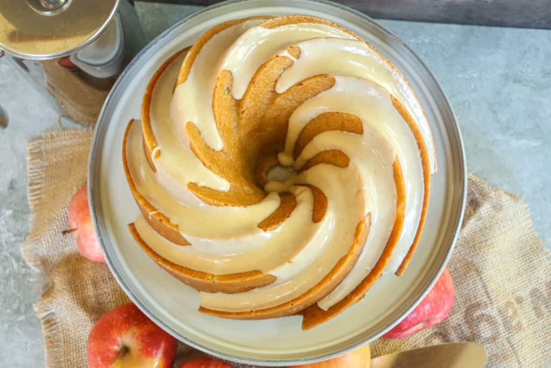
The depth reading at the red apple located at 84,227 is 72.2 centimeters.
